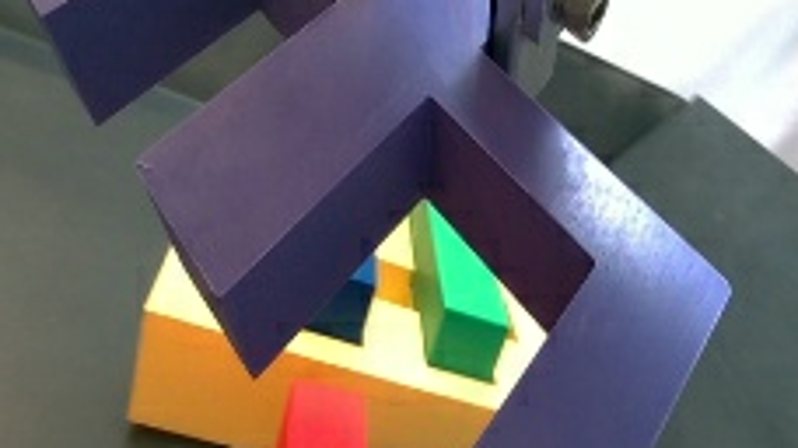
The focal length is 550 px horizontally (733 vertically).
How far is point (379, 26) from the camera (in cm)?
17.0
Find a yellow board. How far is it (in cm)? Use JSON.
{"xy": [425, 421], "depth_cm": 27.2}
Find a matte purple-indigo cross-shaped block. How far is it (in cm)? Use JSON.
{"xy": [379, 96], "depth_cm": 15.7}
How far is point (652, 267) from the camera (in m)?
0.137
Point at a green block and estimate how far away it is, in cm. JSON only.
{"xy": [463, 316], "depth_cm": 27.4}
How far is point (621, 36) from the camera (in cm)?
63.1
